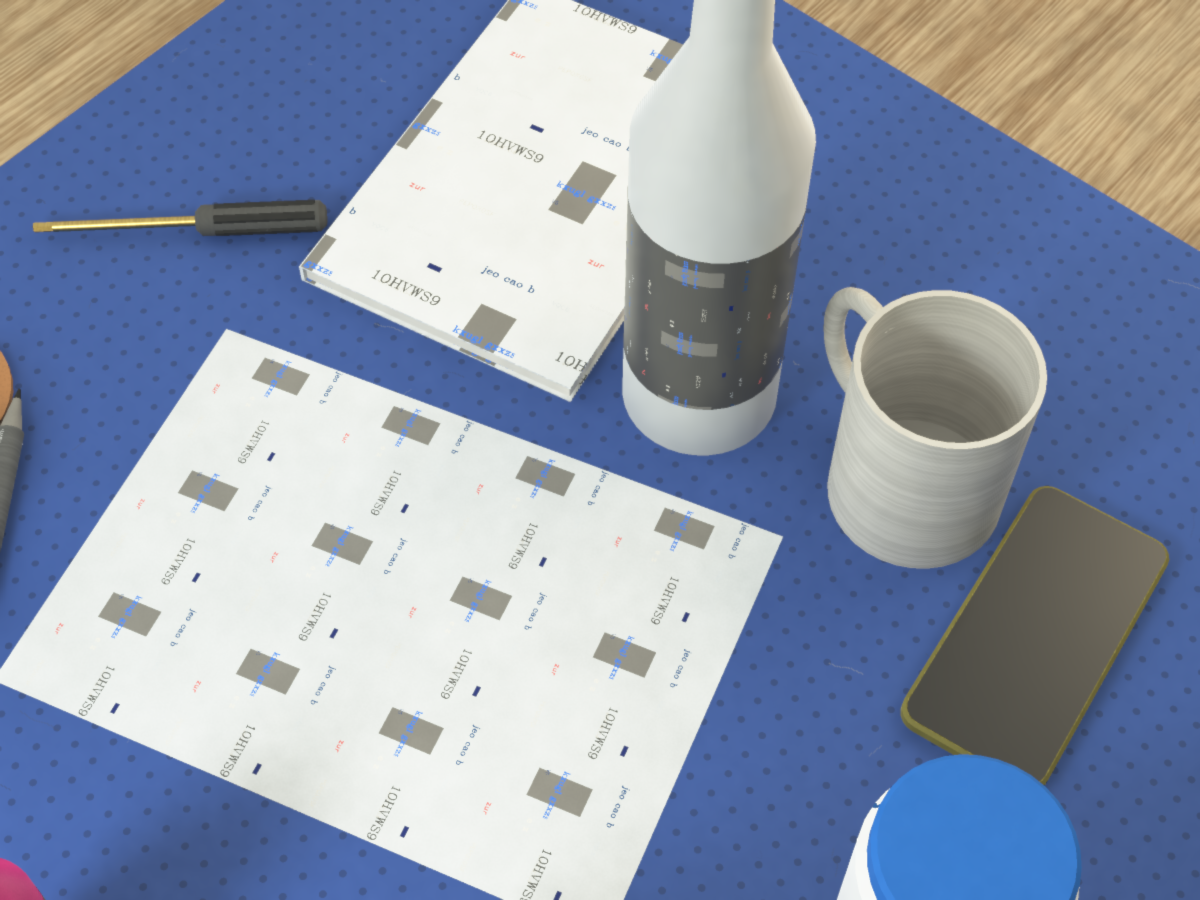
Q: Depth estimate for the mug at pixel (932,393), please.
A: approximately 89.2 cm
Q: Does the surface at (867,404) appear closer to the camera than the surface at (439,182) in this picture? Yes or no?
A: yes
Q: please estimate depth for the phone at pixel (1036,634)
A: approximately 84.8 cm
